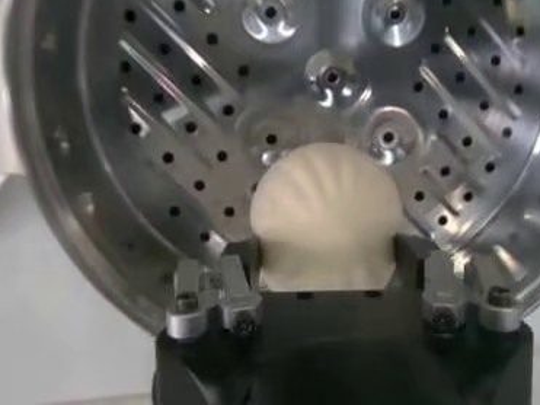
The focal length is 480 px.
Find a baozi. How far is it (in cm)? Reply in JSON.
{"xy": [328, 211], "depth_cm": 23.2}
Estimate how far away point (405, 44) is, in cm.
28.3
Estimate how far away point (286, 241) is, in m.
0.231
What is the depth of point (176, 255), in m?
0.289
